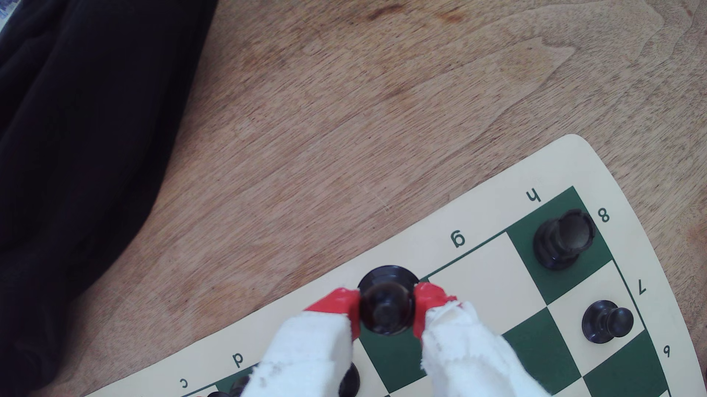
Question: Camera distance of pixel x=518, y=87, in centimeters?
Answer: 19.5 cm or so.

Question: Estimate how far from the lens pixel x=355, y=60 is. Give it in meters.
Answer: 0.214 m.

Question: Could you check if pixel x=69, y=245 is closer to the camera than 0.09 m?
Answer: no

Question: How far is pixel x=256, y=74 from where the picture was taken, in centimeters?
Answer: 22.3 cm or so.

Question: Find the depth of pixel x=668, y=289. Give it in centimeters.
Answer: It's roughly 16.1 cm from the lens.

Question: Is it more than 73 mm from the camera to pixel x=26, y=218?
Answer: yes

